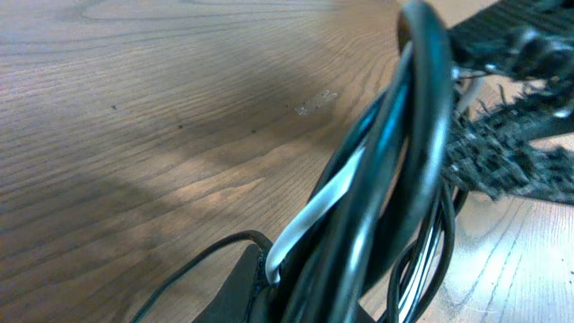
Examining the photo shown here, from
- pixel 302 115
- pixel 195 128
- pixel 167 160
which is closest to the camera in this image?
pixel 167 160

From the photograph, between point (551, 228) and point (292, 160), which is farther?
point (551, 228)

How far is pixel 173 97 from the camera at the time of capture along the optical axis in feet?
0.938

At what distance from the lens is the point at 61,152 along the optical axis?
0.707 ft

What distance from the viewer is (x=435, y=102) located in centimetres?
6.0

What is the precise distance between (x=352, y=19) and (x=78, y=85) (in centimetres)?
48.2

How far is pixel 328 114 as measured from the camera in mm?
369

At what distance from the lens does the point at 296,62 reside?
1.322 feet

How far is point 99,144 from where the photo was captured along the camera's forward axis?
0.756 feet

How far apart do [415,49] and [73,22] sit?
0.343 metres

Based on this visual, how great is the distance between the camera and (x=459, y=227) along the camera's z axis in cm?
35.6

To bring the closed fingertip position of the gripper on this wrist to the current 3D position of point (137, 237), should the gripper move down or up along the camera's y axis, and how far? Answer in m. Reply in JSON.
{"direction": "down", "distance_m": 0.020}

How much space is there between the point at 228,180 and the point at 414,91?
215mm

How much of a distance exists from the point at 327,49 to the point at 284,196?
0.935 feet

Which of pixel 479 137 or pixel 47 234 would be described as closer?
pixel 479 137

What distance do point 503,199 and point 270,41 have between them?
415mm

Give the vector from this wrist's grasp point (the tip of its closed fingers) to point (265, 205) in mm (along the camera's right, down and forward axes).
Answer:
(-20, 5, 167)

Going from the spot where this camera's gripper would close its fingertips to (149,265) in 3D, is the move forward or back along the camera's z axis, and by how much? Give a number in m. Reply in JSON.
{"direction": "forward", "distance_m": 0.104}

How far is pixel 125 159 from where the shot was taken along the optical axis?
0.764 feet

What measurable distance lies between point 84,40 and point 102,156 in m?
0.135

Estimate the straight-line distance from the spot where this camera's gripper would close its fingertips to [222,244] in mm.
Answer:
145

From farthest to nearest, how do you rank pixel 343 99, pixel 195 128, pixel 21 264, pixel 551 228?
1. pixel 551 228
2. pixel 343 99
3. pixel 195 128
4. pixel 21 264

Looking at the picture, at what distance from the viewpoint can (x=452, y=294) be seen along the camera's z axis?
0.964 ft

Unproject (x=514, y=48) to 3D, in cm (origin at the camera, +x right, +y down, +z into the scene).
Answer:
(5.3, -2.7, 6.8)

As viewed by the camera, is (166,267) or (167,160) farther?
(167,160)

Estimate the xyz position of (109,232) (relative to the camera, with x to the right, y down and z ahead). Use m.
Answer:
(-0.125, 0.049, 0.201)

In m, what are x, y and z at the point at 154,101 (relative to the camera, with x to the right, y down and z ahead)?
(-0.127, -0.056, 0.274)
